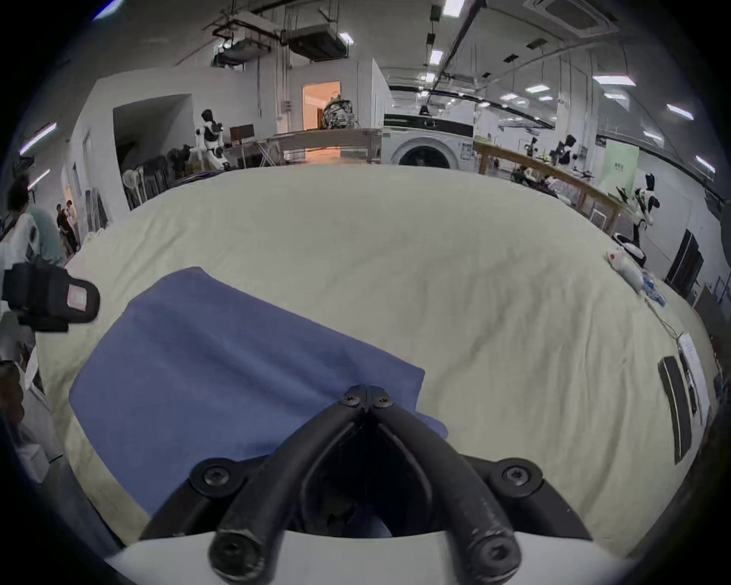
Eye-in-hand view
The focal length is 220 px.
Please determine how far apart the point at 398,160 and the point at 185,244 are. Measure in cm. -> 132.8 cm
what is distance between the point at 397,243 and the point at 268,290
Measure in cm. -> 15.8 cm
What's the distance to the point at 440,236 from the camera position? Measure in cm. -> 27.6 cm
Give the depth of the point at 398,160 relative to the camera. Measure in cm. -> 122.1 cm
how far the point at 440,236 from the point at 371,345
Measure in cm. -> 19.9 cm
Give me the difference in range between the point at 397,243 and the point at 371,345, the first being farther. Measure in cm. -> 11.4 cm
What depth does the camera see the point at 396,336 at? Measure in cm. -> 15.7 cm
